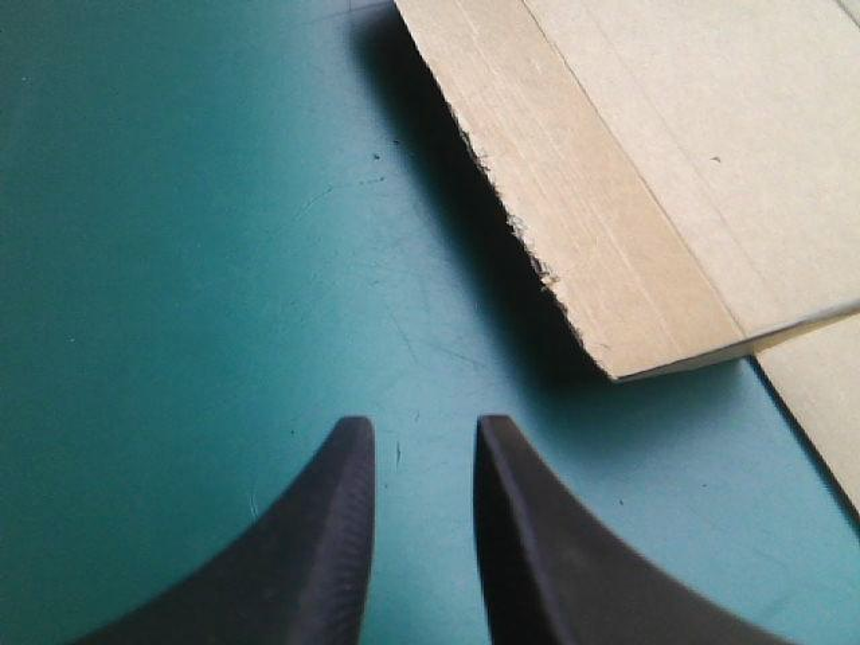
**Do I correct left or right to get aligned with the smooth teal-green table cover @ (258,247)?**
From what I can see, left.

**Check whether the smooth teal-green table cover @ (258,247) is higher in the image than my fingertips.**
Yes.

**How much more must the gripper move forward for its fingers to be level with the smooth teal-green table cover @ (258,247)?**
Estimated 17.3 centimetres.

